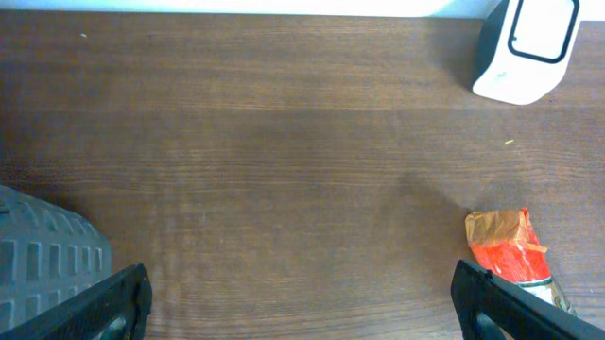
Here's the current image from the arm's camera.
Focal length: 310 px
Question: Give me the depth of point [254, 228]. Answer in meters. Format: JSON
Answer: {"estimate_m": 0.360}

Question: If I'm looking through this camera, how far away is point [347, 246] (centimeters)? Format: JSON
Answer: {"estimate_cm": 36.3}

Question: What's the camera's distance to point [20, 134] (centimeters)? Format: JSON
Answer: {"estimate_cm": 36.8}

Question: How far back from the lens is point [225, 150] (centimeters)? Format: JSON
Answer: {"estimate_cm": 38.2}

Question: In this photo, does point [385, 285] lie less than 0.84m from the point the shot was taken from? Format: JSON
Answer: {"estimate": true}

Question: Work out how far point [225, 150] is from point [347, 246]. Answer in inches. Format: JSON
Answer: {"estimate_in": 7.4}

